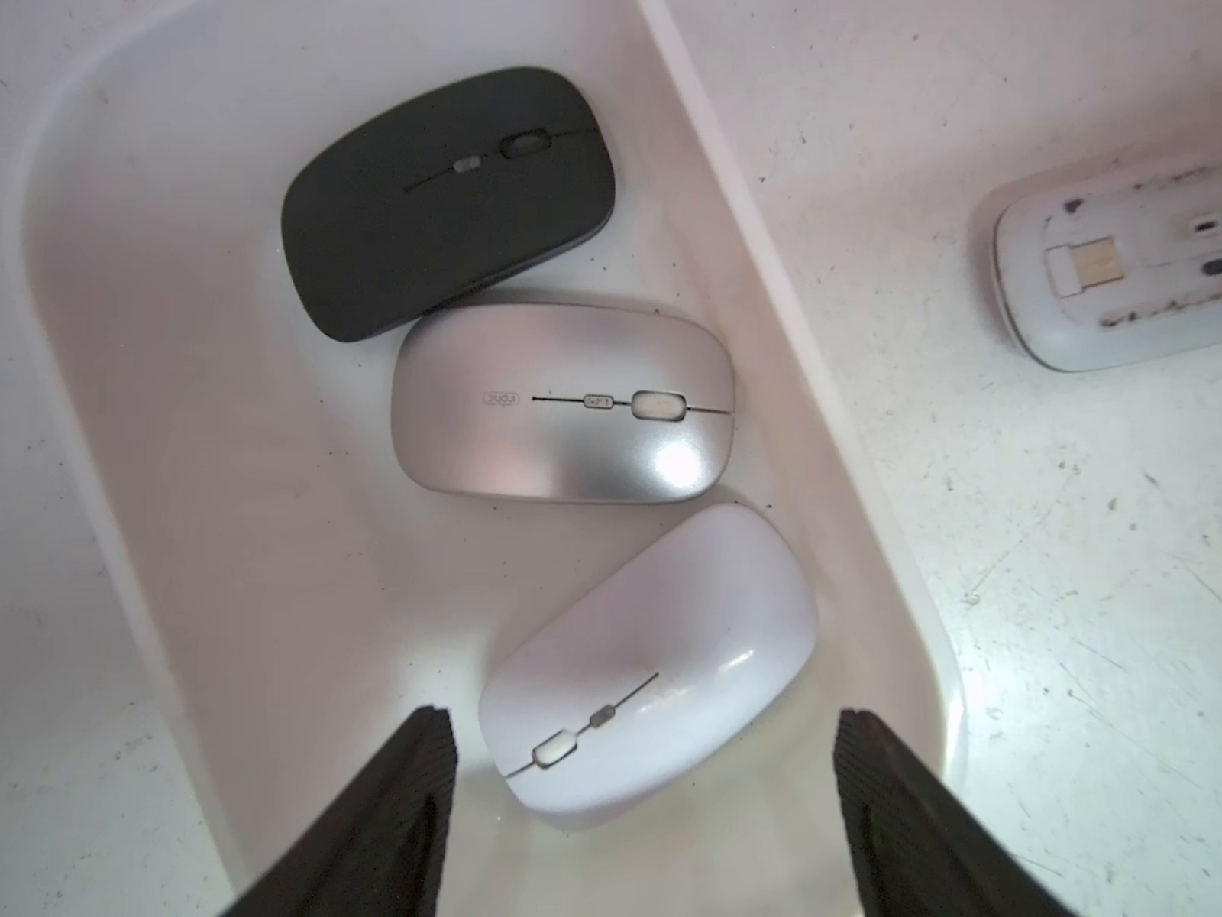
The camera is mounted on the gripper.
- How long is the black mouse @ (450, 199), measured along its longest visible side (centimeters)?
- 10.9 centimeters.
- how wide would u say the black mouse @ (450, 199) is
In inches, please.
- 2.3 inches.
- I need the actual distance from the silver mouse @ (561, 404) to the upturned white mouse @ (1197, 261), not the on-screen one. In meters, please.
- 0.190 meters.
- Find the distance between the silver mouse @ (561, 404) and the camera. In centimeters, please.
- 15.3 centimeters.
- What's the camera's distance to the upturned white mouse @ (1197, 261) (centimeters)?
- 14.9 centimeters.
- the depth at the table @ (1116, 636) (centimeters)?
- 17.0 centimeters.
